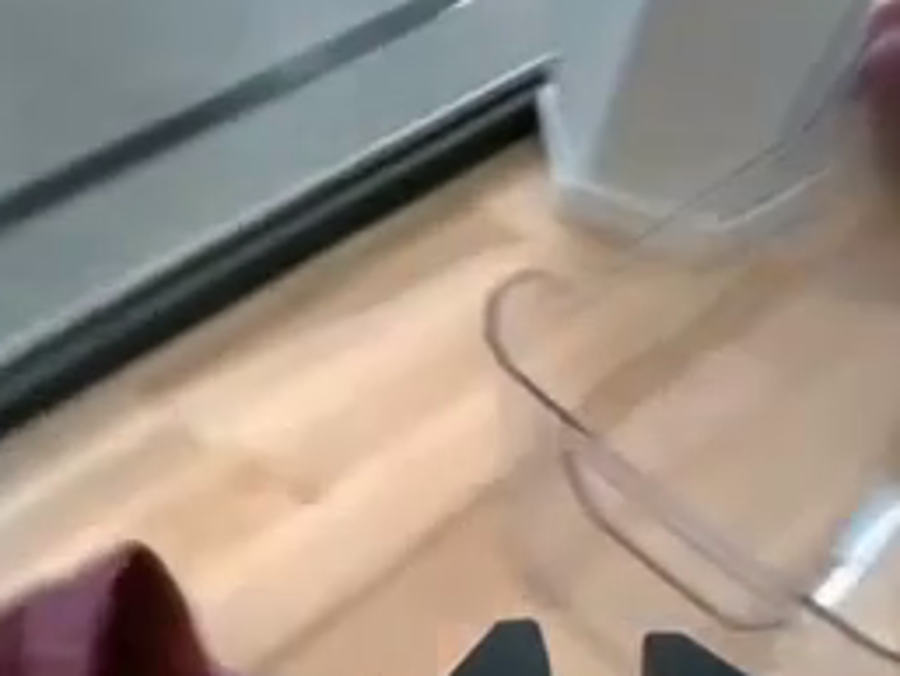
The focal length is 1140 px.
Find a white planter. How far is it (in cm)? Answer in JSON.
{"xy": [709, 33], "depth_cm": 40.9}
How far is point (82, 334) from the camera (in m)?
0.423
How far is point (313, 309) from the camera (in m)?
0.438
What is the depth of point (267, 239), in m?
0.450
